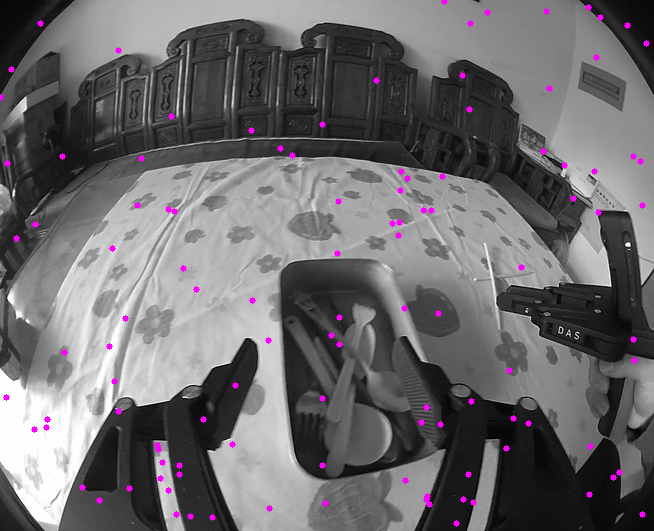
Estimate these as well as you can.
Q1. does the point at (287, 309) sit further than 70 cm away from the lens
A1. no

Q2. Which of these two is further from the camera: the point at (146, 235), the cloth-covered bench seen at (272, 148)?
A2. cloth-covered bench seen at (272, 148)

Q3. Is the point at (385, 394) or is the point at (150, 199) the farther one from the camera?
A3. point at (150, 199)

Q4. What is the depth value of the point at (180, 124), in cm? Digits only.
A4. 95.0

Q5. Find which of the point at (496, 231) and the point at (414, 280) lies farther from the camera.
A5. point at (496, 231)

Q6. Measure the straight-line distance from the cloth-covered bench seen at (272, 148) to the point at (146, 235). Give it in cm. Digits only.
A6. 75.5

